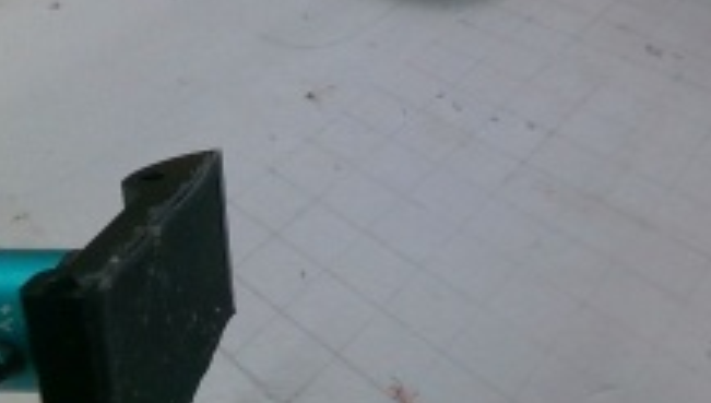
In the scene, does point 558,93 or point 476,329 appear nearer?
point 476,329

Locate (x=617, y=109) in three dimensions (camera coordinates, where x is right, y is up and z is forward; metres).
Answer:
(0.102, 0.035, 0.266)

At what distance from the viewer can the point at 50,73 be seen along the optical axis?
0.313 meters

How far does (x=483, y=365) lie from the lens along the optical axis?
0.657 ft

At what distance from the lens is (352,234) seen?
0.237m

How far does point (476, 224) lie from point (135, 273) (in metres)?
0.173

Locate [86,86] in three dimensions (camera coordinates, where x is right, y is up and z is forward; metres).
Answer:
(-0.112, 0.049, 0.305)

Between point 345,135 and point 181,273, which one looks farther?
point 345,135

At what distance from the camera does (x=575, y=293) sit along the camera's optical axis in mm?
213

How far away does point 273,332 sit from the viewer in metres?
0.214

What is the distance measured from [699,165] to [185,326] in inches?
8.41

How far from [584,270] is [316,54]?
152mm

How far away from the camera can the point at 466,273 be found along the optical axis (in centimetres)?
22.2

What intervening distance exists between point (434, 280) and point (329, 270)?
33mm

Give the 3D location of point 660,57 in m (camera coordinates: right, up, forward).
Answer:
(0.128, 0.060, 0.286)

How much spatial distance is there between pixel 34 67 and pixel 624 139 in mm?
250

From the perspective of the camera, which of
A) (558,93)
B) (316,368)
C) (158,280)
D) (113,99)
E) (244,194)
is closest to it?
(158,280)

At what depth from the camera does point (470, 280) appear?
0.220m

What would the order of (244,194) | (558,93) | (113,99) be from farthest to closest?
(113,99), (558,93), (244,194)

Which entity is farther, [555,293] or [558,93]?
[558,93]

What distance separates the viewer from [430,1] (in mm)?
327

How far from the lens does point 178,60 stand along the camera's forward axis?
1.023ft

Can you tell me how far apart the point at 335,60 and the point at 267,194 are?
3.14 inches
